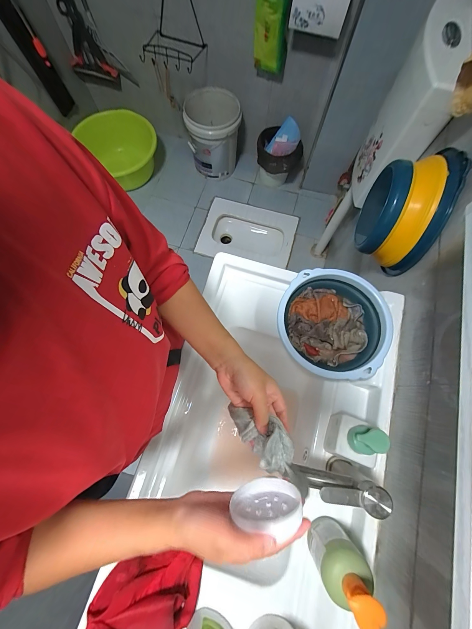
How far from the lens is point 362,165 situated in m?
0.900

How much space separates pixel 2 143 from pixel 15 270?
0.086 meters

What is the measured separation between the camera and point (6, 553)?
232 millimetres

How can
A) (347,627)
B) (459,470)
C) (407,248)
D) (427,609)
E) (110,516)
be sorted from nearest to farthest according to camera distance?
(459,470) < (110,516) < (427,609) < (347,627) < (407,248)

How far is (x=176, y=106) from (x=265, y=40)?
51.8cm

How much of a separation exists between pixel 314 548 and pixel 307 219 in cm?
169.6

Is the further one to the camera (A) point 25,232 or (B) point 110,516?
(B) point 110,516

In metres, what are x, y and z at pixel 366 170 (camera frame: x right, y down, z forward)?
(0.443, -0.488, 0.862)

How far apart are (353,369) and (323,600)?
40.7 centimetres

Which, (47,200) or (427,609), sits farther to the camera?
(427,609)

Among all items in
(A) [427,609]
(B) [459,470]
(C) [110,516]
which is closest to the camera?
(B) [459,470]

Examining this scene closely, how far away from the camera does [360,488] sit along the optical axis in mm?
386

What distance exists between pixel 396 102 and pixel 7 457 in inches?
42.53

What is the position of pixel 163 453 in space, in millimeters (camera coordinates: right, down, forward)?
(-152, 292, 531)

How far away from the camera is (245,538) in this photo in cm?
24.2

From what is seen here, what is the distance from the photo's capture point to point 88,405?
0.248 m

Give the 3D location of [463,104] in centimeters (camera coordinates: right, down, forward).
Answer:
(43.9, -40.5, 48.9)

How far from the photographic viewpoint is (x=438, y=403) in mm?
413

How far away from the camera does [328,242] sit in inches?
58.38

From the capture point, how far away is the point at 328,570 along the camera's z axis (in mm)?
390

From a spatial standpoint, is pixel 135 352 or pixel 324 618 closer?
pixel 135 352

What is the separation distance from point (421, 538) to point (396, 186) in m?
0.653

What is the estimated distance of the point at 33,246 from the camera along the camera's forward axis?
0.185 meters
